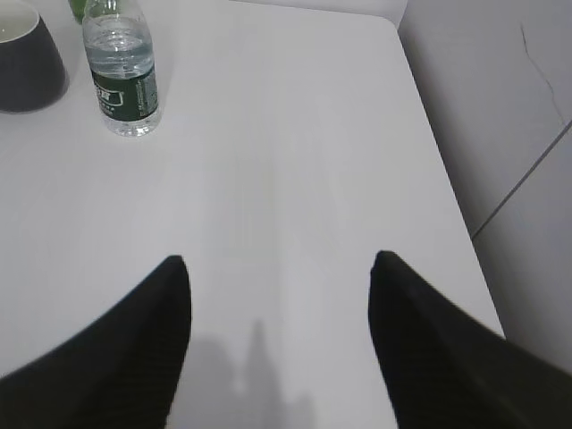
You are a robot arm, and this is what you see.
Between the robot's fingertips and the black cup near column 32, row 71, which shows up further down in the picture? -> The robot's fingertips
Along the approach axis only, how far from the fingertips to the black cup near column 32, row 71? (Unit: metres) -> 0.338m
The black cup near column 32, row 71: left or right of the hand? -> Left
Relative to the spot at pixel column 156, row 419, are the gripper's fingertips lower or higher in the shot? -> Higher
